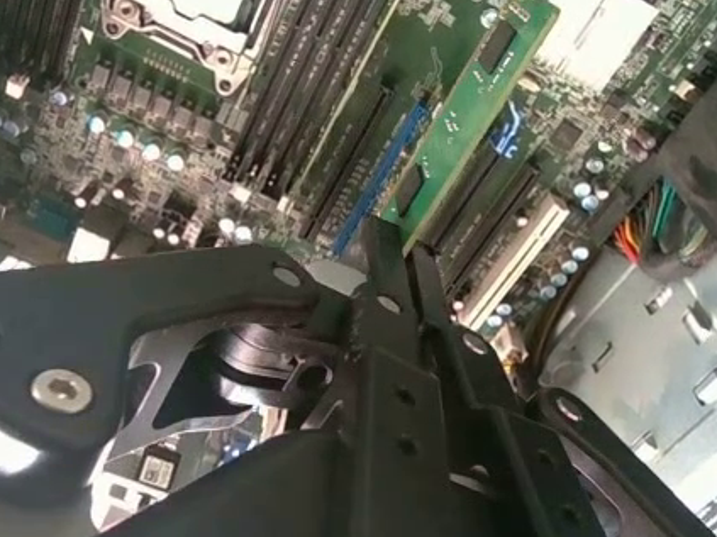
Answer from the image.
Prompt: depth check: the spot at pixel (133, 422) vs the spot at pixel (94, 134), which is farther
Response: The spot at pixel (94, 134)

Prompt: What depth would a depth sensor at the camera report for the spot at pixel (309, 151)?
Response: ~13.1 inches

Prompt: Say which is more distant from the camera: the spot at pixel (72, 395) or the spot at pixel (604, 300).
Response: The spot at pixel (604, 300)

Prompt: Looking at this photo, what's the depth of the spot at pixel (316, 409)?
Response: ~4.3 inches

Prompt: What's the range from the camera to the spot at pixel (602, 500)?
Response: ~4.3 inches

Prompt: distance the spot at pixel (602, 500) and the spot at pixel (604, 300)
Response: ~9.7 inches

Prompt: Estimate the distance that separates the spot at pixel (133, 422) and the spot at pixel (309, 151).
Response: ~9.9 inches

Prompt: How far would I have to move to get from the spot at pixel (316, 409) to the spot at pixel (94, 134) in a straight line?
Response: ~10.7 inches

